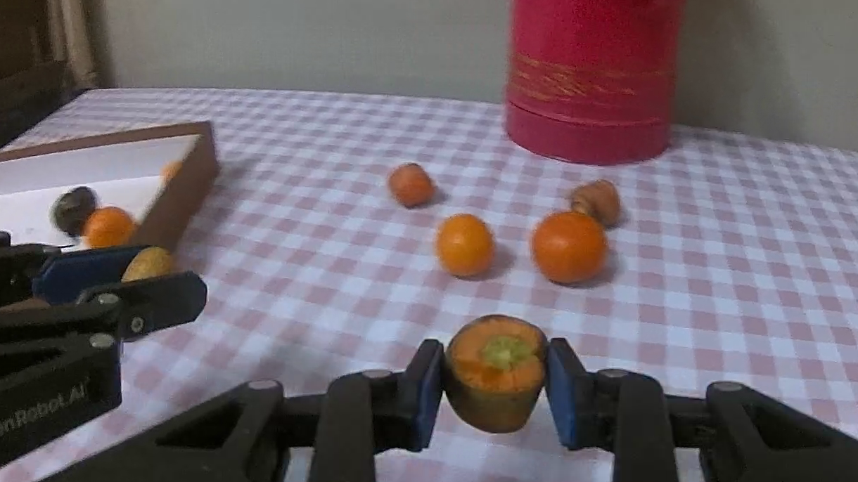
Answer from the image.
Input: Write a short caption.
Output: Robot grippers work above a checkered tablecloth scattered with small orange and brown items.
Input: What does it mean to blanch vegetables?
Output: Boil briefly, then chill in ice water
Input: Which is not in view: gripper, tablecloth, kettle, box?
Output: Kettle
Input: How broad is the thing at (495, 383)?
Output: 2.2 cm
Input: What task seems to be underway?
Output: A robot seems to be picking up small round items from a table, perhaps to put them in a box.
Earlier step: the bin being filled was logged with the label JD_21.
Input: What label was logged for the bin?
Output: The bin was logged with the label JD_21.
